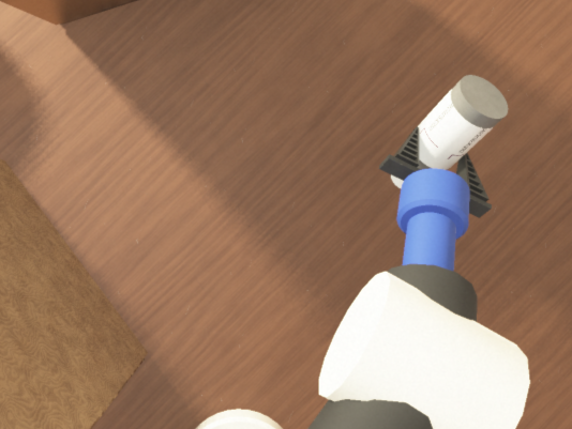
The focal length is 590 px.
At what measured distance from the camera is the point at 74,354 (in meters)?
0.506

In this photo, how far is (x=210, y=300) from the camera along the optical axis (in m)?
0.712

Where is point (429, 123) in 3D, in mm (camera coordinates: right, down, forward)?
(143, -92, 599)

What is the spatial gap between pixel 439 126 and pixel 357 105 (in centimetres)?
16.3

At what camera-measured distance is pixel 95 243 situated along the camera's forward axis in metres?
0.704

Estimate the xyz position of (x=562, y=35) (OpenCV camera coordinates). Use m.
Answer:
(0.346, -0.224, 0.747)

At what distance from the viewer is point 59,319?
1.731 ft

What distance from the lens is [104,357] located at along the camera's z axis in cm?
56.6

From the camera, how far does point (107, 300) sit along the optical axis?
0.700 m

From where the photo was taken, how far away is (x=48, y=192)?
0.701 m

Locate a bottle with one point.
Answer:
(458, 123)

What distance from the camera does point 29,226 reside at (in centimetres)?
62.1

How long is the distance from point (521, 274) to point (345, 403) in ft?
1.308
